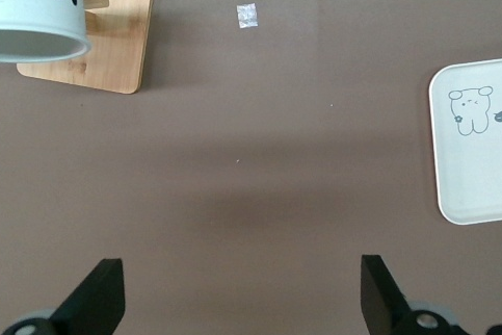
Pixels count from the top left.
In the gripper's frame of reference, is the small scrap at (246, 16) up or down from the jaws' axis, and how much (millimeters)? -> up: 157 millimeters
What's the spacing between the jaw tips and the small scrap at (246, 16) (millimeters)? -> 410 millimeters
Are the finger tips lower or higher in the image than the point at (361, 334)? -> higher
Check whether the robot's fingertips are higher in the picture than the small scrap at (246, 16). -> no
